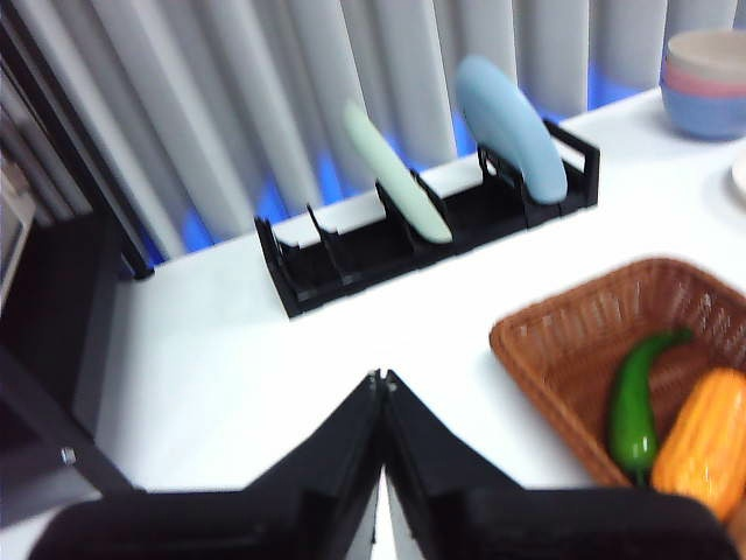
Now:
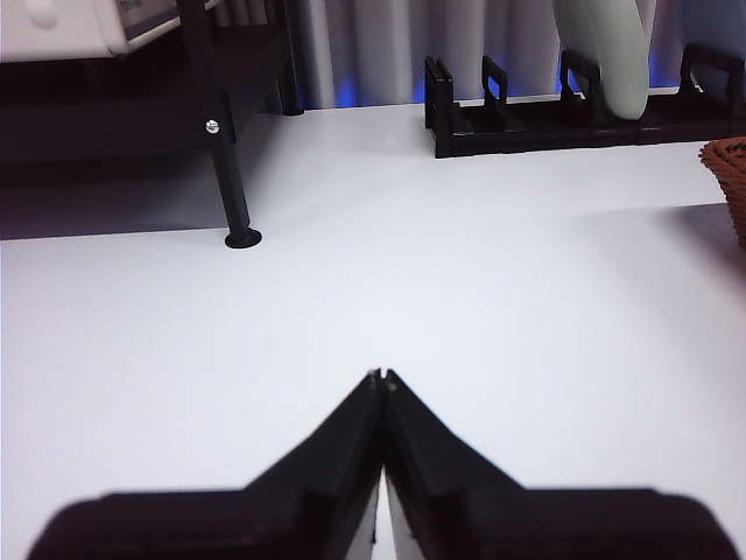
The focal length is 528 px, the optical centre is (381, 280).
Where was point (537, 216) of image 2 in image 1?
hidden
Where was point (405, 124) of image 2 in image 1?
[255, 269]
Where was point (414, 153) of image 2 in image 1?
[268, 314]
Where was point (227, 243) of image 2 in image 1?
hidden
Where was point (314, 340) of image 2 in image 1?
out of view
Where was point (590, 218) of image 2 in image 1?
[424, 380]
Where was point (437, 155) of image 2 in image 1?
[289, 315]
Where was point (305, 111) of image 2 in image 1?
[156, 268]
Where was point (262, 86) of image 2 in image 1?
[104, 326]
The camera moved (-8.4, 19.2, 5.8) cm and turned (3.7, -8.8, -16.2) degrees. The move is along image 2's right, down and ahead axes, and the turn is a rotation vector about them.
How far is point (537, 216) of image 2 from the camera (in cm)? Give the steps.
Match in image 1: hidden, so can't triangulate
Estimated depth ~ 43.1 cm
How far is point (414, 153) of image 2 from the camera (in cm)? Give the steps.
Match in image 1: (268, 314)
Lens distortion: small
Corrected for the turn = (268, 314) rotated by (-3.7, 8.8, 16.2) degrees = (340, 326)
Disparity in y = 326 - 153 = 173 px
Pixels from centre = 326 - 280 = 46 px
Depth = (focal length * move down - pixels from centre * move ahead) / disparity = (528 * 19.2 - 46 * 5.8) / 173 = (10137.6 - 266.8) / 173 = 9870.8 / 173 = 57.1 cm
